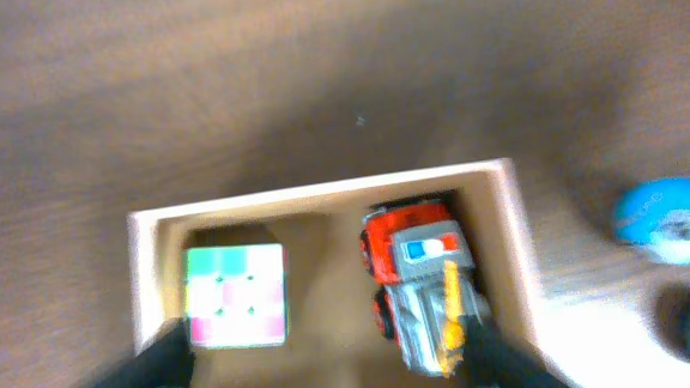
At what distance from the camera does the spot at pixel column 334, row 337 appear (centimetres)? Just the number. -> 27.9
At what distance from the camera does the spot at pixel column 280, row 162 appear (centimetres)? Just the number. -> 30.5
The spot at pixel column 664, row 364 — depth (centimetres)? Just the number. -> 28.9
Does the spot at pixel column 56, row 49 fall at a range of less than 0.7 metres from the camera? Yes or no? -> yes
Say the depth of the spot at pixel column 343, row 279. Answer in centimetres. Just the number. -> 28.7
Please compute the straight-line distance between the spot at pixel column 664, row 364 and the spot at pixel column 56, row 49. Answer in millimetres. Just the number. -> 536
